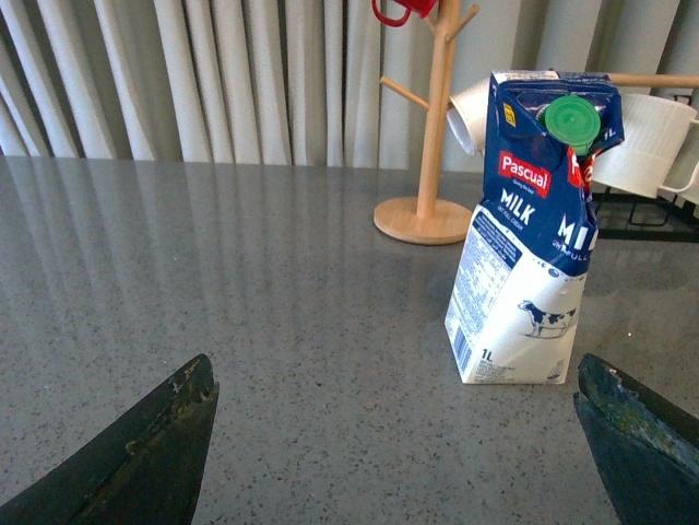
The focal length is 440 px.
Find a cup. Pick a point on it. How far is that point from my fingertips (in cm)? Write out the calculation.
Where the fingertips would meet: at (387, 361), depth ≈ 10.2 cm
Cup: at (637, 166), depth ≈ 45.3 cm
Forward = object depth − fingertip depth = 45.3 − 10.2 = 35.1 cm
Right of the fingertips ≈ 29.3 cm
Down from the fingertips ≈ -12.8 cm
Straight-line distance = √(forward² + right² + down²) = √(35.1² + 29.3² + (-12.8)²) = 47.5 cm
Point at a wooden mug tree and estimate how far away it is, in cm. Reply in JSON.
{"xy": [426, 219], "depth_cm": 51.8}
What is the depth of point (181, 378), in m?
0.085
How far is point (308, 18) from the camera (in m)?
0.612
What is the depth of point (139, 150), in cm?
72.5
